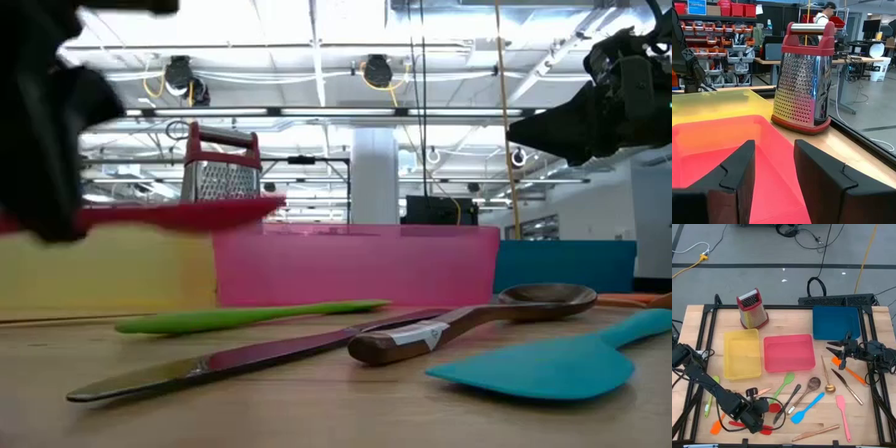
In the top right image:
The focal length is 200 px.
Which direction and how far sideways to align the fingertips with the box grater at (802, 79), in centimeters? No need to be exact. right: 10
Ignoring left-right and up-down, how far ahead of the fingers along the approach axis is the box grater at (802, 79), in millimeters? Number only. 384
